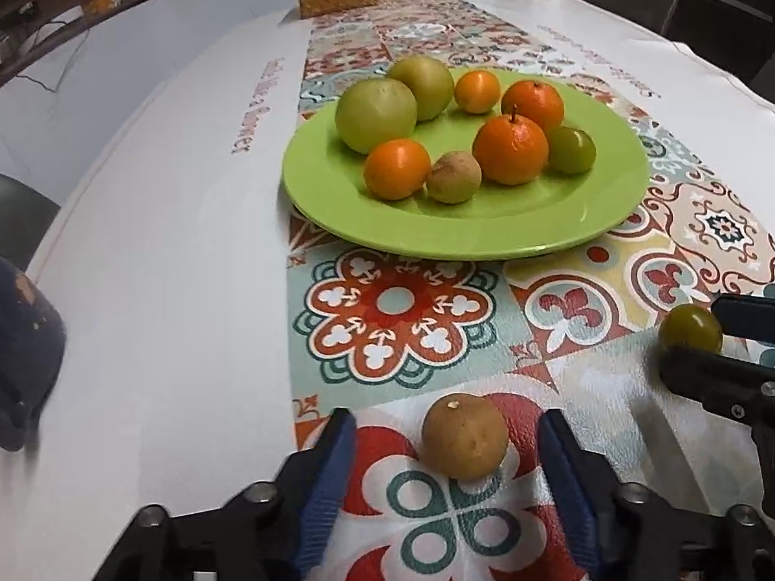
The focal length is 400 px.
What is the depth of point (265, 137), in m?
0.271
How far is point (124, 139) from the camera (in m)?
0.339
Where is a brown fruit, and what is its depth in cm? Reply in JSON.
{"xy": [464, 436], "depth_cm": 11.1}
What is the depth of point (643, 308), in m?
0.163
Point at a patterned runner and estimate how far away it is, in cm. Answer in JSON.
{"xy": [697, 239], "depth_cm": 18.9}
